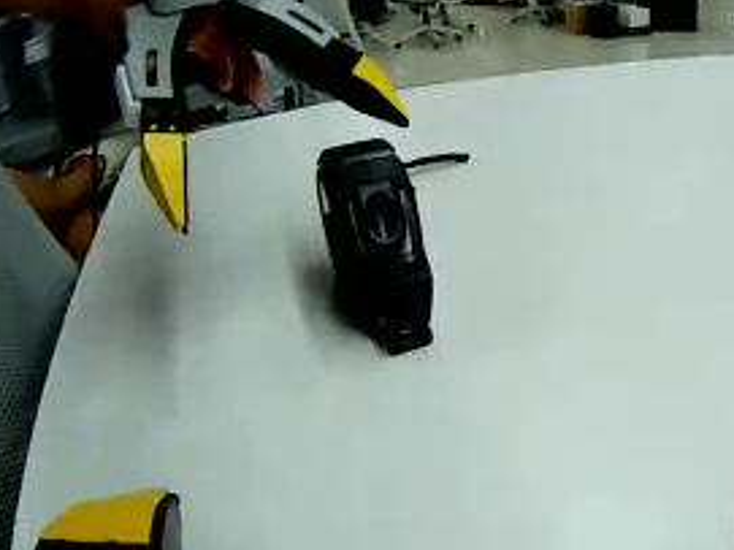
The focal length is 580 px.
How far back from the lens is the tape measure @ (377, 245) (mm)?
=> About 275 mm
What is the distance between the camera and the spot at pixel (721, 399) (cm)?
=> About 22.2 cm
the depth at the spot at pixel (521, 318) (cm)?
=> About 29.7 cm
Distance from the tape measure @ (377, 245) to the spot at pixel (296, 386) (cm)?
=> About 7.9 cm
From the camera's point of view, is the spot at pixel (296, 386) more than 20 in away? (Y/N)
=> N
